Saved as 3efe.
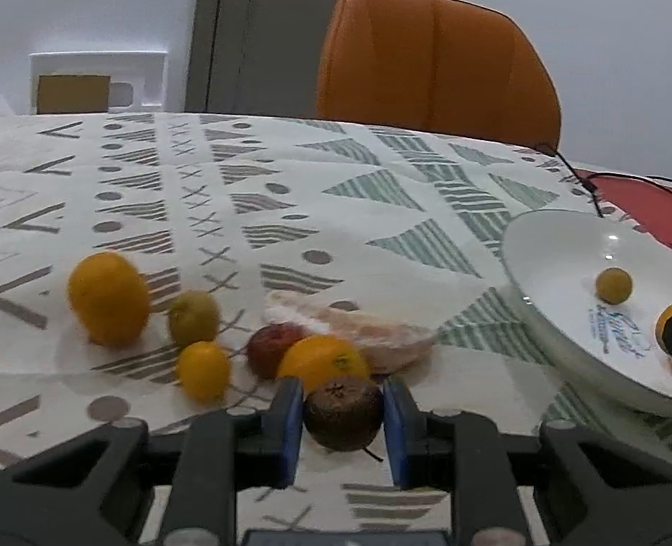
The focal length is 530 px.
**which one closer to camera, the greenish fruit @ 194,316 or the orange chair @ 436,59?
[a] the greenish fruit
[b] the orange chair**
a

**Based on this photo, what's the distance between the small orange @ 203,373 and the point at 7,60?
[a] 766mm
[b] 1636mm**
b

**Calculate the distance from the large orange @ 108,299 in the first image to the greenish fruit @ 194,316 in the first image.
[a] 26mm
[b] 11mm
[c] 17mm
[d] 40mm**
d

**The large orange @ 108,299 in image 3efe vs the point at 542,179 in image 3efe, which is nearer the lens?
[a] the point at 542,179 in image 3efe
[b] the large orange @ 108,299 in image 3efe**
b

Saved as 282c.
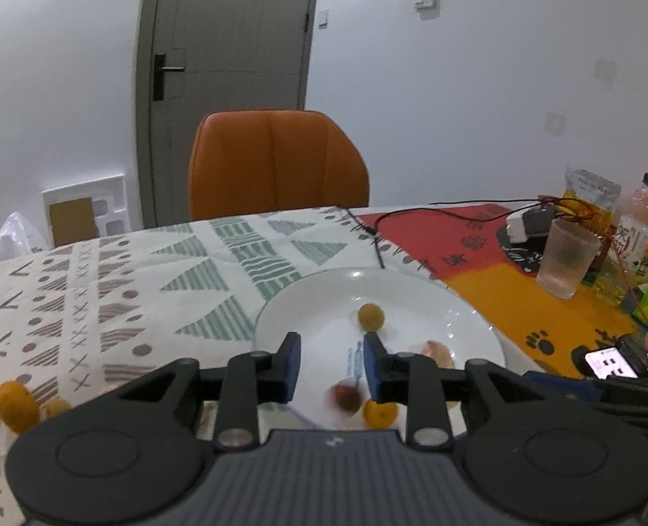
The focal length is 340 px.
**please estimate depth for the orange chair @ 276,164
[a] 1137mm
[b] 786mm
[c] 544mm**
b

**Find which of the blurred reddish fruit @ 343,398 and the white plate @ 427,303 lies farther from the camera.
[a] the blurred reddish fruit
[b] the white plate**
b

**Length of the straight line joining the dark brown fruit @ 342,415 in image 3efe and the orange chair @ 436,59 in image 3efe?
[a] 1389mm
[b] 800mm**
b

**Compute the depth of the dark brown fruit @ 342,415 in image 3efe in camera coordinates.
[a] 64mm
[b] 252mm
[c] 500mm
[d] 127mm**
d

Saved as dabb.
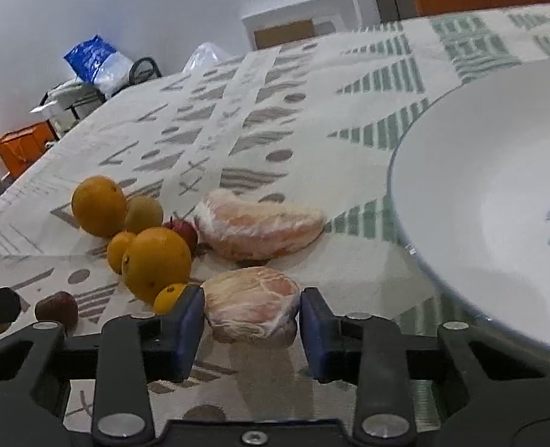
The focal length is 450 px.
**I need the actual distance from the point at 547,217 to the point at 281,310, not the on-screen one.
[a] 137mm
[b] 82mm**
a

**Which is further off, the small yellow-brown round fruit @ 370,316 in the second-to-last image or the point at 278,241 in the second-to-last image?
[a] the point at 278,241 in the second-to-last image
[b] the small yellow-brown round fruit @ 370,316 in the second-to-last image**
a

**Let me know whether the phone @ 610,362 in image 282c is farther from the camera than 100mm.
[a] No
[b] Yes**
b

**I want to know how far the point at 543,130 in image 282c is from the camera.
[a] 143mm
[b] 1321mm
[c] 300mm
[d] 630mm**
d

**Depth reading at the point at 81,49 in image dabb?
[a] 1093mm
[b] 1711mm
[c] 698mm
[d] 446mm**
b

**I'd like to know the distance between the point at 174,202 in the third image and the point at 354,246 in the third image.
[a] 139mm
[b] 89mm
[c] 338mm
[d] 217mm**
a

